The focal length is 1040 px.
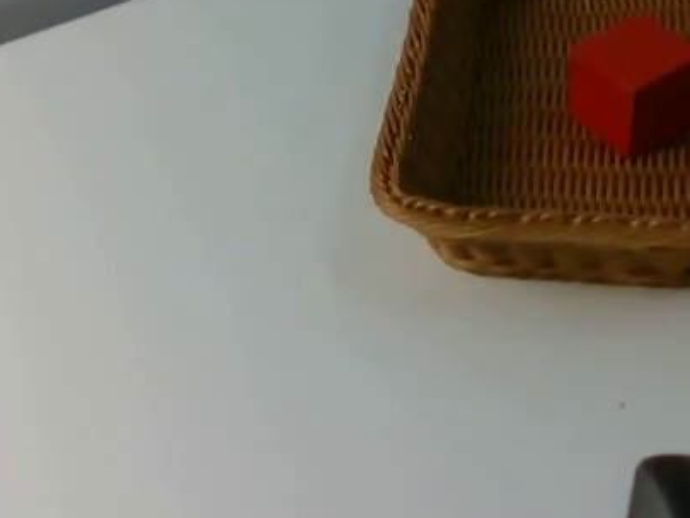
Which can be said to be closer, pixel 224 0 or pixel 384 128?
pixel 384 128

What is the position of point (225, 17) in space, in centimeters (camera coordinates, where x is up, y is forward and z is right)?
(17.2, 74.0, -8.5)

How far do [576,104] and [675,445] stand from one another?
0.691ft

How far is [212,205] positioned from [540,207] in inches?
7.39

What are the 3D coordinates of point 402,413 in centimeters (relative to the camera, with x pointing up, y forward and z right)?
(-7.2, 49.2, 2.7)

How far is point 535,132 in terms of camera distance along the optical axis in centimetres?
60.3

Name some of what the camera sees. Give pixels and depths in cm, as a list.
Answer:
- basket [513,115]: 61.6 cm
- cube [634,84]: 54.2 cm

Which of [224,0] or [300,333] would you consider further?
[224,0]

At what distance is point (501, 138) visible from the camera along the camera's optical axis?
603 millimetres

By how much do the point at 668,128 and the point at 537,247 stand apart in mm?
122

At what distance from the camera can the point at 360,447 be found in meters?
0.482

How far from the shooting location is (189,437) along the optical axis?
1.634 feet

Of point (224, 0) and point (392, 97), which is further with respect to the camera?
point (224, 0)

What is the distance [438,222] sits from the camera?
491 millimetres

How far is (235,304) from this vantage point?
1.810ft

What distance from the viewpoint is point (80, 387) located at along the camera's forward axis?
1.727ft

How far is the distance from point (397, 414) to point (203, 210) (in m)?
0.185

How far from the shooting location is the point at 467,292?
1.764ft
